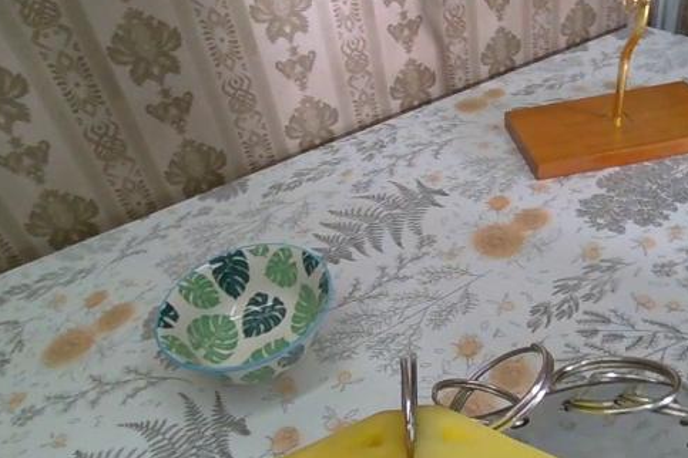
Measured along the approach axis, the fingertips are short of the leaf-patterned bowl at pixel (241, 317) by 28.9 cm.
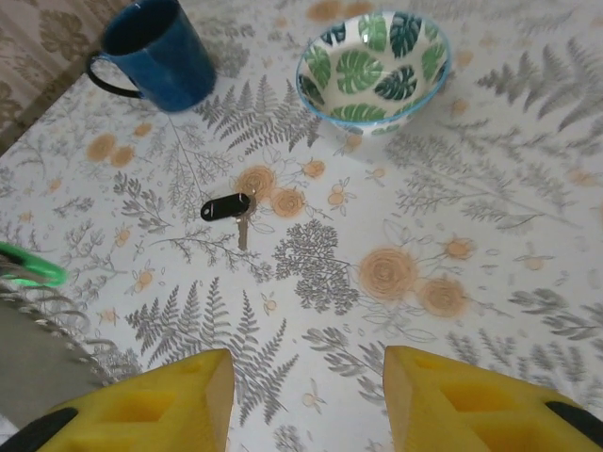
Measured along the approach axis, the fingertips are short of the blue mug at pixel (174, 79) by 33.3 cm.
